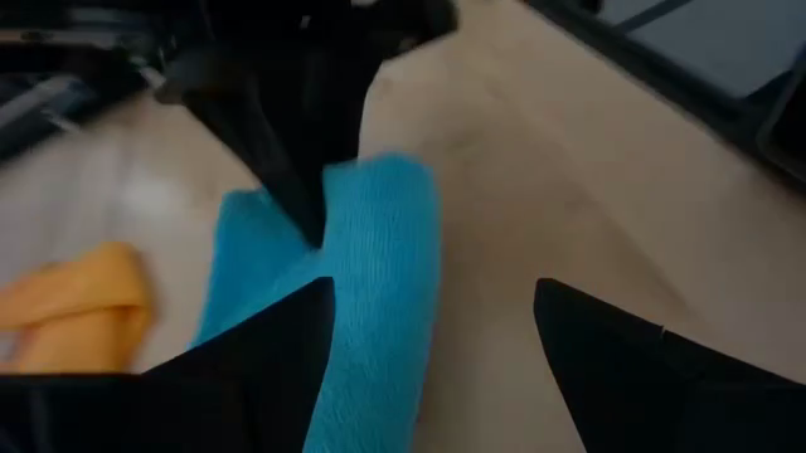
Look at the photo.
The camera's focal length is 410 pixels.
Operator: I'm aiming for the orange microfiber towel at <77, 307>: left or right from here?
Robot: The orange microfiber towel at <77, 307> is positioned to the gripper's left.
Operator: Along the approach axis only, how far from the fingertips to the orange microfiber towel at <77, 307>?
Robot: In the pointing direction, the distance still to close between the jaws and the orange microfiber towel at <77, 307> is 9.0 cm.
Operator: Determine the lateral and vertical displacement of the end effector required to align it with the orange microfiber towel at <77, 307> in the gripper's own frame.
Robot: The alignment correction needed for the orange microfiber towel at <77, 307> in the gripper's frame is 18.5 cm left and 5.7 cm down.
